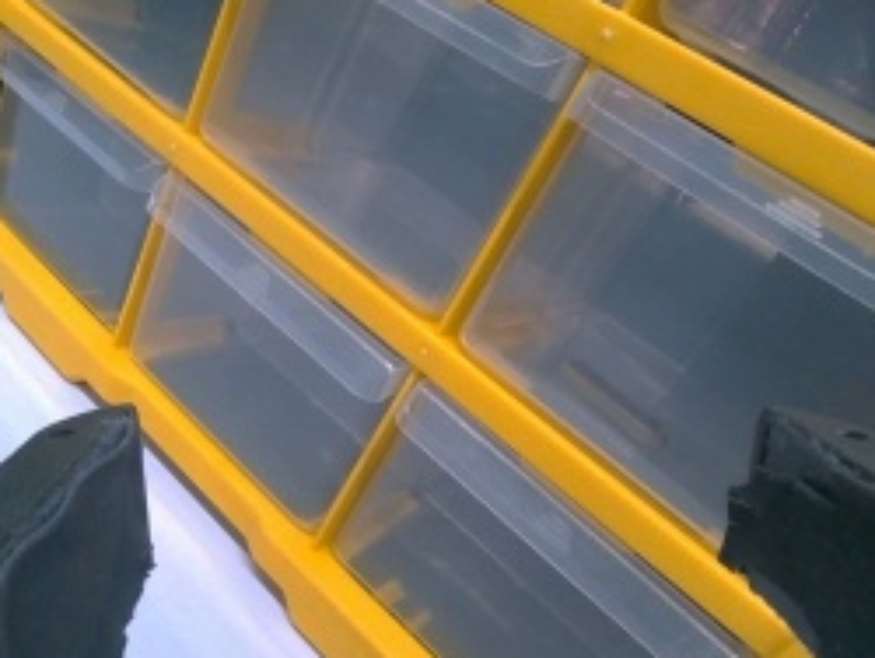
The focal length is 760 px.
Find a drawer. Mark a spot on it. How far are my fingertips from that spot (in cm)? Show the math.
Where the fingertips would meet: pixel (436, 439), depth ≈ 11.2 cm
Drawer: pixel (694, 302), depth ≈ 18.3 cm
Forward = object depth − fingertip depth = 18.3 − 11.2 = 7.1 cm
Right of the fingertips ≈ 6.8 cm
Down from the fingertips ≈ -2.9 cm
Straight-line distance = √(forward² + right² + down²) = √(7.1² + 6.8² + (-2.9)²) = 10.2 cm
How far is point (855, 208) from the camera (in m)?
0.158
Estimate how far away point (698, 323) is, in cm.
18.4
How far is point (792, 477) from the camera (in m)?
0.090
